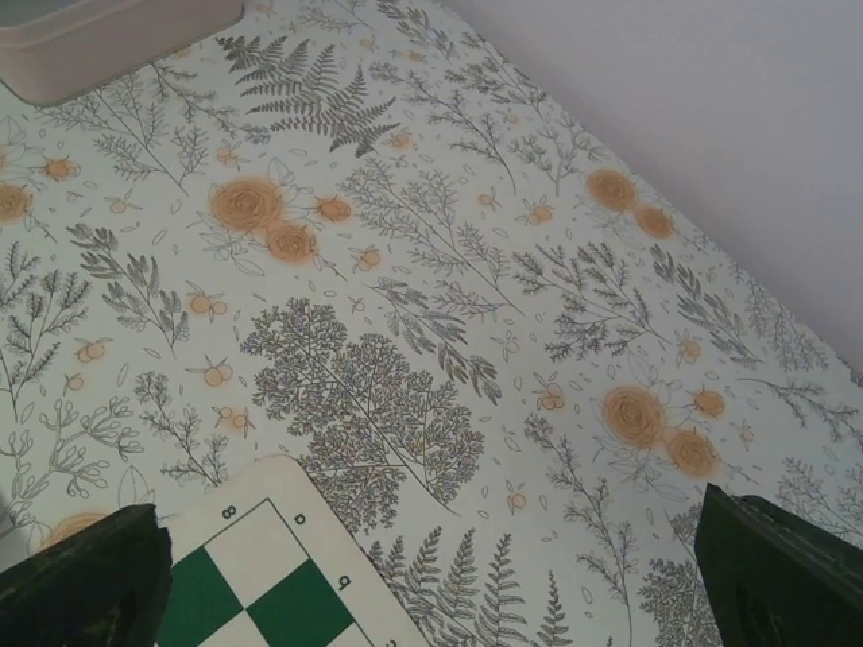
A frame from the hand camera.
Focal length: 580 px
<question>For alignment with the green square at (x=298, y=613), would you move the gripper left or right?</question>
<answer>left</answer>
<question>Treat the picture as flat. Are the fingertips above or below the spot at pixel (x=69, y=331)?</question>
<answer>below</answer>
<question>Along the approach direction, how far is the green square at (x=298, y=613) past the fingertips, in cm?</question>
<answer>11.5</answer>
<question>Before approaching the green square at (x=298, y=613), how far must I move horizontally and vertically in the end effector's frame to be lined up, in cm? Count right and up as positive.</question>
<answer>(-6.9, -16.8)</answer>
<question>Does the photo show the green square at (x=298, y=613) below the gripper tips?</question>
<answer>yes</answer>
